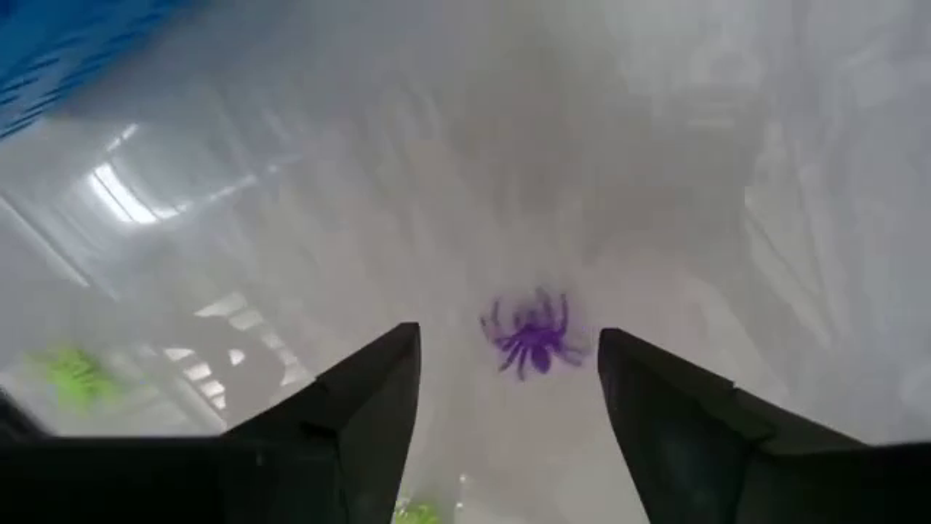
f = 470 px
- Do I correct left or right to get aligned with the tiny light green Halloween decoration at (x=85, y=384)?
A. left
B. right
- A.
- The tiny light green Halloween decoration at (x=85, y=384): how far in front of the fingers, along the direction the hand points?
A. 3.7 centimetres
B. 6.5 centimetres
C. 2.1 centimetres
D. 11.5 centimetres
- B.
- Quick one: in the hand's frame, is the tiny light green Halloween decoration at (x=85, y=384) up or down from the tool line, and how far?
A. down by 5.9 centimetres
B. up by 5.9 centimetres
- A.
